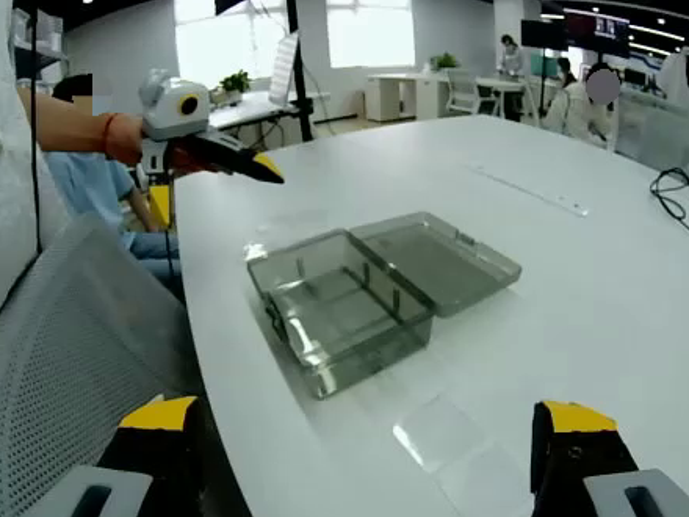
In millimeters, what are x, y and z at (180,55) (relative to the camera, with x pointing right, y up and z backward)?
(-2430, 2906, -3717)

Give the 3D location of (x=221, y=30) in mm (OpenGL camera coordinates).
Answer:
(-1860, 3292, -3753)

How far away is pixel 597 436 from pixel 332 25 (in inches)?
222.95

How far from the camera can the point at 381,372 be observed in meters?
0.256

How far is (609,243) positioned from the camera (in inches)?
14.35

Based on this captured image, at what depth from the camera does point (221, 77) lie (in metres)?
4.087

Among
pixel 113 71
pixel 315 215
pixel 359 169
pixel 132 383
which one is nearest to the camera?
pixel 132 383

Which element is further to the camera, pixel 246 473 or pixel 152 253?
pixel 152 253

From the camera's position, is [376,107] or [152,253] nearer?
[152,253]

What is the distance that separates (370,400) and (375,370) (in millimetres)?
25

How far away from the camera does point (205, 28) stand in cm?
365.7

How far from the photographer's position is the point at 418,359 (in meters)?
0.262

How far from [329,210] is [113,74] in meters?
5.167

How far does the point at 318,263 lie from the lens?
1.203ft

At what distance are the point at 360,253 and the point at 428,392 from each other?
0.535 feet

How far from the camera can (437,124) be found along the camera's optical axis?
1036mm

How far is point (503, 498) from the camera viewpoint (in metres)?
0.151

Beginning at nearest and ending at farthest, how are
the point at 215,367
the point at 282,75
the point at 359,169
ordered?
1. the point at 215,367
2. the point at 359,169
3. the point at 282,75

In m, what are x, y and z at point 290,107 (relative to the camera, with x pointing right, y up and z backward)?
(-0.169, 0.456, -0.922)

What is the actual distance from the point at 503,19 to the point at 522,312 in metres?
6.210

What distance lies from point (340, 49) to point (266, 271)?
5.363 m

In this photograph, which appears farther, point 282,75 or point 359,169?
point 282,75

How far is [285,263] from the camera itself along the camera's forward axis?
1.138 feet
